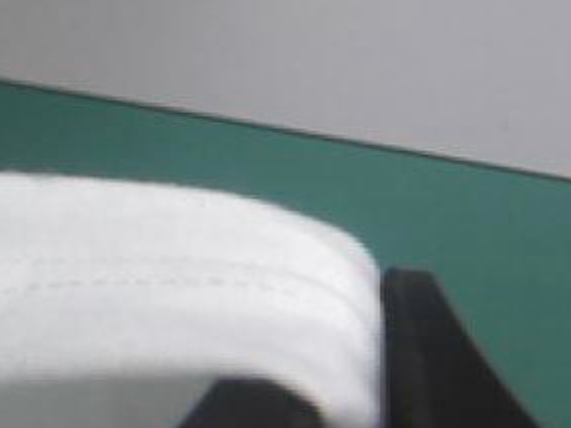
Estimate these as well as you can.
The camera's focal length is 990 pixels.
> how far away is the spot at pixel (417, 334) from the camera in this shot
10.2 centimeters
> At what distance from the camera does the spot at pixel (268, 360) appear?
9.7 centimeters
> Work out whether the spot at pixel (332, 282) or the spot at pixel (304, 199) is the more distant one.
The spot at pixel (304, 199)
> Is the spot at pixel (453, 211) less than 60 centimeters out from the lens? Yes or no?
Yes
